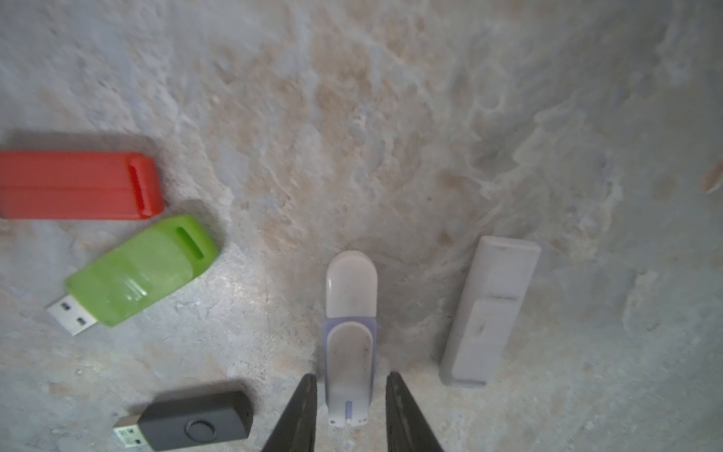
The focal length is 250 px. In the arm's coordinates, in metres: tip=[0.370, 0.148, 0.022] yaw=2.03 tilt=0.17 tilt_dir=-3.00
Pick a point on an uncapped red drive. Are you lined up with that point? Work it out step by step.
Uncapped red drive: at (78, 184)
Where the gripper would land: (352, 384)
Gap right in the picture ≈ -0.073 m
Gap up in the picture ≈ 0.069 m
Picture right, in the arm's axes = (cos(yaw), sin(yaw)) = (cos(2.03), sin(2.03)) = (-0.443, 0.896)
Picture up, in the arm's axes = (-sin(yaw), cos(yaw)) = (-0.896, -0.443)
Move = gap right * picture right + gap up * picture up = -0.073 * (-0.443, 0.896) + 0.069 * (-0.896, -0.443) = (-0.029, -0.096) m
Target = tip + move = (0.370, 0.148) + (-0.029, -0.096) = (0.341, 0.052) m
Distance to move = sqrt((-0.029)^2 + (-0.096)^2) = 0.100 m
Lined up (within 0.02 m)? 0.100 >= 0.02, so no
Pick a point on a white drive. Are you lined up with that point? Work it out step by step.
White drive: at (350, 333)
Where the gripper would land: (352, 384)
Gap right in the picture ≈ -0.001 m
Gap up in the picture ≈ 0.024 m
Picture right, in the arm's axes = (cos(yaw), sin(yaw)) = (cos(2.03), sin(2.03)) = (-0.443, 0.896)
Picture up, in the arm's axes = (-sin(yaw), cos(yaw)) = (-0.896, -0.443)
Move = gap right * picture right + gap up * picture up = -0.001 * (-0.443, 0.896) + 0.024 * (-0.896, -0.443) = (-0.021, -0.012) m
Target = tip + move = (0.370, 0.148) + (-0.021, -0.012) = (0.349, 0.136) m
Distance to move = sqrt((-0.021)^2 + (-0.012)^2) = 0.024 m
Lined up (within 0.02 m)? 0.024 >= 0.02, so no
